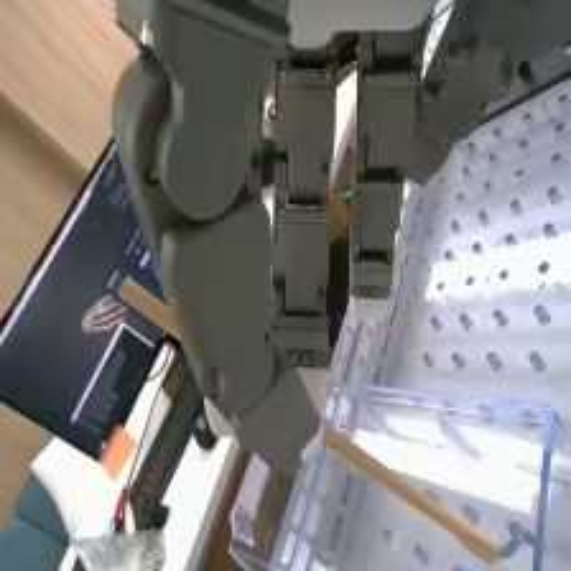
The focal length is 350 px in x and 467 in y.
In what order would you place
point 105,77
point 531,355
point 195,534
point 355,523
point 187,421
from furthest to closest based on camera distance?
point 105,77 > point 187,421 > point 195,534 > point 355,523 > point 531,355

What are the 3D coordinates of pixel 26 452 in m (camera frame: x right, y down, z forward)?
(-1.588, 0.768, 2.097)

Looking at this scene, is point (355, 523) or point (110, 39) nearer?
point (355, 523)

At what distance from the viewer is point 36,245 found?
221.4cm

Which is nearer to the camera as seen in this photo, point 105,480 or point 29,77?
point 105,480

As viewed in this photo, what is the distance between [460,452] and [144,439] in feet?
3.015

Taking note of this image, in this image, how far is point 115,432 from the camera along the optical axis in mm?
844

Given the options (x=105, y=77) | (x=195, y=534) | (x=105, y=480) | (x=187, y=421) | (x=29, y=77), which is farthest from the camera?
(x=105, y=77)

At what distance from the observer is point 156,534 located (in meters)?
0.617

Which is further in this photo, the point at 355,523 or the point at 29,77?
the point at 29,77

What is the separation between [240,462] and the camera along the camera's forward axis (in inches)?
23.42

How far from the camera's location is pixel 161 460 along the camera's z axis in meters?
0.744

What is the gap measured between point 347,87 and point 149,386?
3.036 feet

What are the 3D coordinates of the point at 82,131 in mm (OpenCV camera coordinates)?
(-1338, -747, 2246)

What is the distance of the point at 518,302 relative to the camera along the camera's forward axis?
22.5cm

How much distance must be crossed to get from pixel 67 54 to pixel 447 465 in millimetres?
2806

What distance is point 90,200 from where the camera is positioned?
874 mm

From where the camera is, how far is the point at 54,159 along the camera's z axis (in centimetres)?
231.5

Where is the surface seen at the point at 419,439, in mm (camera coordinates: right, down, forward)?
(85, 77, 228)

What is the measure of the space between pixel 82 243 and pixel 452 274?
86.7 centimetres

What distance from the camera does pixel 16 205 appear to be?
7.140ft

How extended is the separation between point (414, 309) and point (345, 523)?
14.2 cm

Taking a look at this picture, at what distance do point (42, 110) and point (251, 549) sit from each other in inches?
101.91
